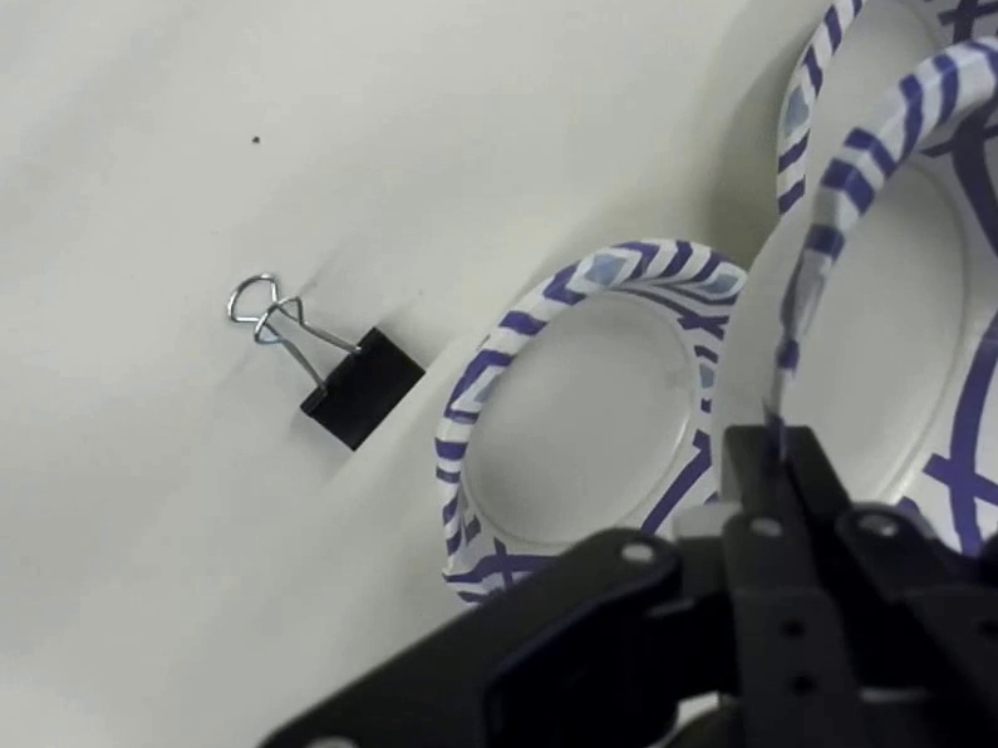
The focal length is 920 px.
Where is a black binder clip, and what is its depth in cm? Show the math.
Location: (354, 398)
Endpoints: (241, 282), (389, 413)
Size in the image = sqrt((389 - 241)^2 + (413 - 282)^2) = 198 px
Actual size ≈ 5.6 cm
Depth = focal length * actual size / size in the image = 920 * 5.6 / 198 = 26.0 cm
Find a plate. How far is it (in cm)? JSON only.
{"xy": [583, 394], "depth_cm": 32.3}
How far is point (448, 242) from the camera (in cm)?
28.5
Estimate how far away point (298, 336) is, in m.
0.268
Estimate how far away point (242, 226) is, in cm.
24.9
